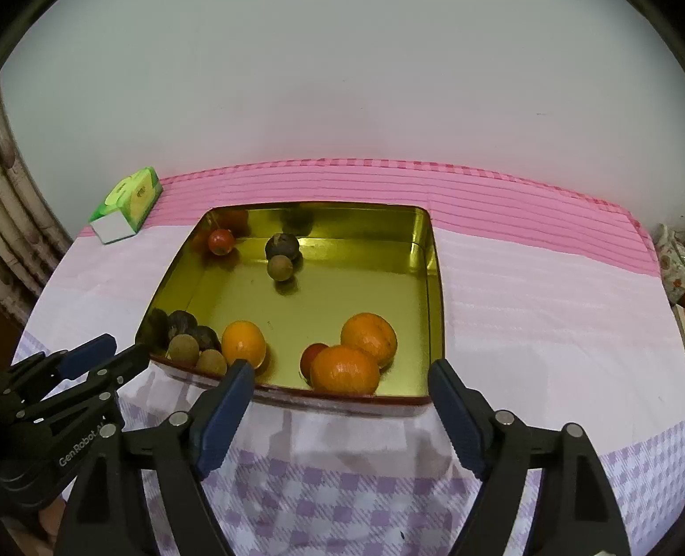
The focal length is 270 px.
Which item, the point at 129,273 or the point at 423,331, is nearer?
the point at 423,331

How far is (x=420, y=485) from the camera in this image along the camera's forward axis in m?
0.138

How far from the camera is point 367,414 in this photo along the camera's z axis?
0.171 metres

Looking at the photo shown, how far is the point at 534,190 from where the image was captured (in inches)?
12.93

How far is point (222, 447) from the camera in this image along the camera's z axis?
0.070 meters

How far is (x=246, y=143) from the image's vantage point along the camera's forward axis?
0.400 meters

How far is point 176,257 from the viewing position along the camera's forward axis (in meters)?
0.226

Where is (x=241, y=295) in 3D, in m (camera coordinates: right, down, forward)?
(-0.099, 0.016, 0.252)

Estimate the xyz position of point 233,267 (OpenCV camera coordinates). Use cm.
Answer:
(-11.7, -1.2, 27.6)

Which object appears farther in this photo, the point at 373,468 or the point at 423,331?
the point at 423,331

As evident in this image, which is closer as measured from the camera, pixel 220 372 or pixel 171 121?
pixel 220 372

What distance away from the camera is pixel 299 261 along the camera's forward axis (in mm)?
274

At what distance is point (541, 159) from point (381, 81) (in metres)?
0.276

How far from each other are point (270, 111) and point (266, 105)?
0.012 metres

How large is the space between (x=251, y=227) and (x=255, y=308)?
3.89 inches

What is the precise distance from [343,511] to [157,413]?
17.5 centimetres

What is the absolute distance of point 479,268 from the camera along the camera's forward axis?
0.252 m
